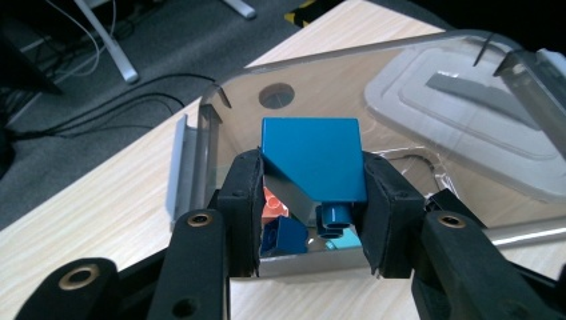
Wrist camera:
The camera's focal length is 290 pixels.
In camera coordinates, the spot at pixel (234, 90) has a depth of 237 millimetres.
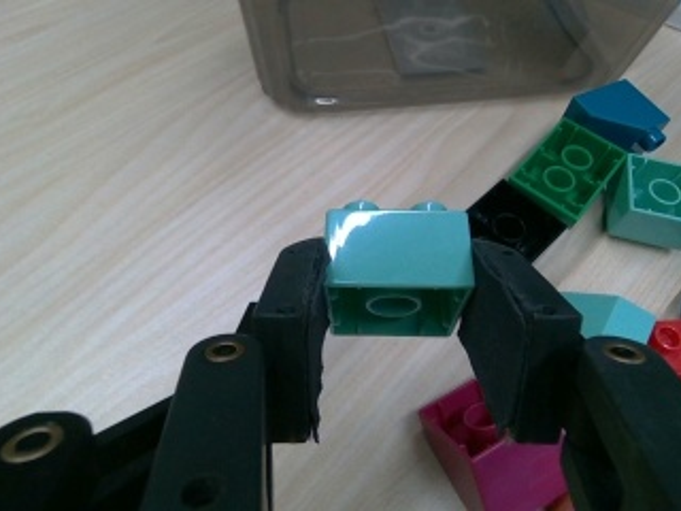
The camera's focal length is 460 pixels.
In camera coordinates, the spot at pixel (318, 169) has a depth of 217 millimetres.
